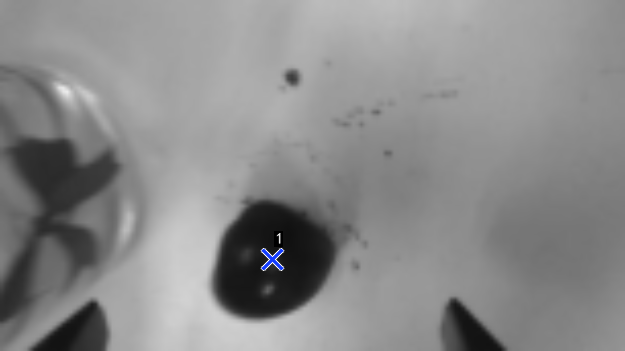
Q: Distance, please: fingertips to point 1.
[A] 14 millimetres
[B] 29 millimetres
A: [A] 14 millimetres
